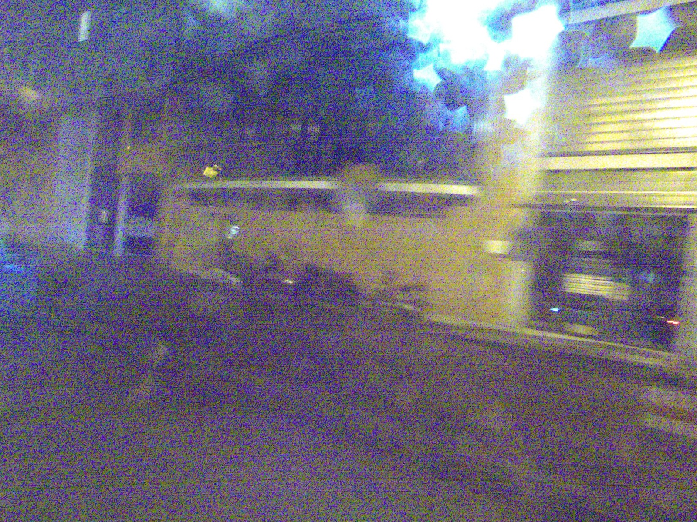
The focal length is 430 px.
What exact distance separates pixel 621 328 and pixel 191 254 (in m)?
14.3

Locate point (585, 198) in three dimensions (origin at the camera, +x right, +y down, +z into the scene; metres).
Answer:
(5.30, -1.35, 9.46)

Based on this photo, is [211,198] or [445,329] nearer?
[445,329]

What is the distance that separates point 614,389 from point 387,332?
4153 mm

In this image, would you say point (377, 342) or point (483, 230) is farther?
point (483, 230)

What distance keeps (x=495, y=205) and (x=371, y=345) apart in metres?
5.02

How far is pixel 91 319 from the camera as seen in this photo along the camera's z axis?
7.18 m

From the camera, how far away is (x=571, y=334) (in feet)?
30.9

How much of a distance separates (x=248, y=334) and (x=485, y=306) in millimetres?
5737

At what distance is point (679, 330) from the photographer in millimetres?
8268

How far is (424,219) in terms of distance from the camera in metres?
11.3

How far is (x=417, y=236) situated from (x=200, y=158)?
8.81m

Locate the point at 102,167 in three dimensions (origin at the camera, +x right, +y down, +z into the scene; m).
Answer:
(-12.59, -4.60, 22.62)

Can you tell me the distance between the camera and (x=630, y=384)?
254 inches

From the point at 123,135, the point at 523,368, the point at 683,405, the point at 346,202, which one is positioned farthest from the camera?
the point at 123,135

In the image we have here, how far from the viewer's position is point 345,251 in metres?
12.7

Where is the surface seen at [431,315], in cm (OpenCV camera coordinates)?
(213, 134, 1087)

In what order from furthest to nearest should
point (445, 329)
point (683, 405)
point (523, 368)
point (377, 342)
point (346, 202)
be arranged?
1. point (346, 202)
2. point (445, 329)
3. point (377, 342)
4. point (523, 368)
5. point (683, 405)

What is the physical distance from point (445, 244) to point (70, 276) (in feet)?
33.7

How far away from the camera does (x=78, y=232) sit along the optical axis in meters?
20.7

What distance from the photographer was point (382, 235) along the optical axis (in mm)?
12003

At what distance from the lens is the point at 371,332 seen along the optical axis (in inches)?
339

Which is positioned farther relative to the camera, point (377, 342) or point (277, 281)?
point (277, 281)
